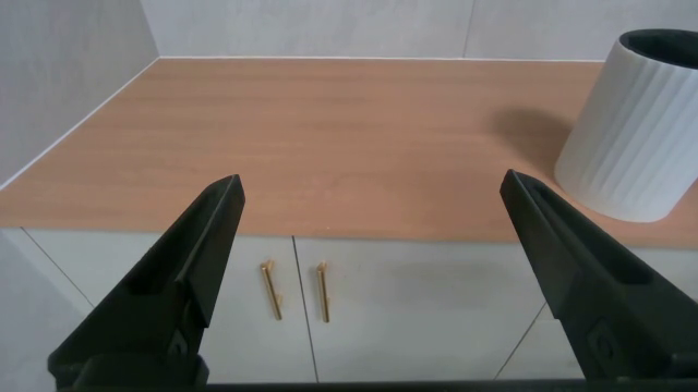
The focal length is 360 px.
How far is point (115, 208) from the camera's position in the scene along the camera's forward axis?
1.548ft

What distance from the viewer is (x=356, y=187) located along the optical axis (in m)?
0.501

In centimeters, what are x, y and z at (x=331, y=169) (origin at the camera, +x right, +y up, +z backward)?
(-2.6, 4.8, -53.5)

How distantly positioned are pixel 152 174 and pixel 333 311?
361mm

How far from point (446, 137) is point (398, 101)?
15.2cm

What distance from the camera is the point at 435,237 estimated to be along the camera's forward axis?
1.438 ft

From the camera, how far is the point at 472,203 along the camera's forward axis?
480 mm

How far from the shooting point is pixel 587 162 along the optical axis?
1.506ft

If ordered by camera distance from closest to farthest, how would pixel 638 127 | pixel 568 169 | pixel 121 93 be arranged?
1. pixel 638 127
2. pixel 568 169
3. pixel 121 93

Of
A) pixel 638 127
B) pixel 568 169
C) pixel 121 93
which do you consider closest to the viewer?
pixel 638 127

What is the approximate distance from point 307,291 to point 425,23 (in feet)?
2.189

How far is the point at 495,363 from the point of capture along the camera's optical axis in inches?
30.84

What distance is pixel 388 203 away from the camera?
47.8 centimetres

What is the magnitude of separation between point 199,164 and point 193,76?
1.173 ft

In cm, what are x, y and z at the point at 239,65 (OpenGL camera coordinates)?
(-26.1, 32.5, -84.8)

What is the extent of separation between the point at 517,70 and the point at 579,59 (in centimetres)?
18.2

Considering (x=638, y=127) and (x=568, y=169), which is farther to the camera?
(x=568, y=169)

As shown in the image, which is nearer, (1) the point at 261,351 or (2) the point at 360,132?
(2) the point at 360,132

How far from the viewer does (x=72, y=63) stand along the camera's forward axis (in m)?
0.634

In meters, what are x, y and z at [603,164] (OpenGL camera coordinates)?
(0.319, 0.046, -0.441)

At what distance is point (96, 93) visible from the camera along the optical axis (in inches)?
27.21

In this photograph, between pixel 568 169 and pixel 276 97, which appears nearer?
pixel 568 169

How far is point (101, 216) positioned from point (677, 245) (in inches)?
29.19
